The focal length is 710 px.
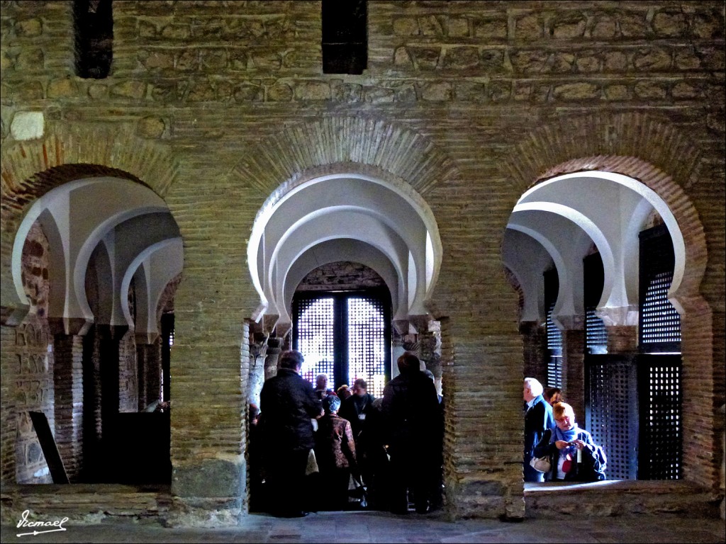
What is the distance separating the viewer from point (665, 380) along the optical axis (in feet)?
24.7

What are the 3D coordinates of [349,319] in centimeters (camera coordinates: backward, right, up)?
(-1598, -31, -106)

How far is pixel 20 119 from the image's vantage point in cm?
616

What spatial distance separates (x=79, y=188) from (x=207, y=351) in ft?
13.1

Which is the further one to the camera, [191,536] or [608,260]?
[608,260]

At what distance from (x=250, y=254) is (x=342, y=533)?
2.47 m

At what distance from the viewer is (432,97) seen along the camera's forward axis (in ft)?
20.5

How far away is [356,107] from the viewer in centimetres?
623

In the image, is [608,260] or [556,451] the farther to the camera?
[608,260]

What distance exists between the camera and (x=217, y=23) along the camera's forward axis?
245 inches

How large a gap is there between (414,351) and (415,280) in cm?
237

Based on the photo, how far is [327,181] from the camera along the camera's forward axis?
9820 mm

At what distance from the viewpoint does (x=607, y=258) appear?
881cm

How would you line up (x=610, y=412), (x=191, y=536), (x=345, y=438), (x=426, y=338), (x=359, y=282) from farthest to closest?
(x=359, y=282) → (x=426, y=338) → (x=610, y=412) → (x=345, y=438) → (x=191, y=536)

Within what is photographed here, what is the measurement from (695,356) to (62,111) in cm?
598

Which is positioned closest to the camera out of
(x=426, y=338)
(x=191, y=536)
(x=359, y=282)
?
(x=191, y=536)

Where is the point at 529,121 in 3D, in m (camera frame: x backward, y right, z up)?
(-6.23, 1.46, 1.32)

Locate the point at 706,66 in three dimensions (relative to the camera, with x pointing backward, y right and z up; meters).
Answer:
(-6.21, 3.01, 1.80)

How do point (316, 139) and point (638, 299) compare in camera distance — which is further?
point (638, 299)

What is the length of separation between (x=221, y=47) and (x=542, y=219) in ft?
21.2

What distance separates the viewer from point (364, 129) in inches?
245

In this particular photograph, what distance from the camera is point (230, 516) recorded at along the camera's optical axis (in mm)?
5941

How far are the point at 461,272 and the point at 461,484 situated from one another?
70.5 inches
